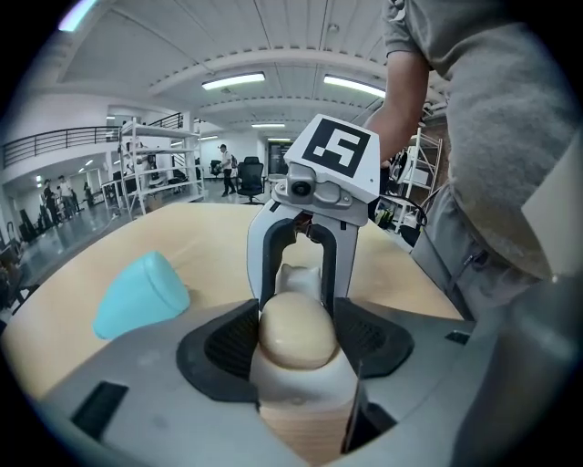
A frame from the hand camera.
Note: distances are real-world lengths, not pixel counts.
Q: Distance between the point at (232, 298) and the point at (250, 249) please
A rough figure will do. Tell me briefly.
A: ~115 millimeters
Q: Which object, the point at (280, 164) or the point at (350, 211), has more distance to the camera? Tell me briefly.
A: the point at (280, 164)
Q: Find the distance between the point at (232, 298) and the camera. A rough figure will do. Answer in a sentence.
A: The camera is 190 millimeters from the point at (232, 298).
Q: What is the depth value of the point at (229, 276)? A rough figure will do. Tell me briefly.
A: Roughly 230 millimeters.
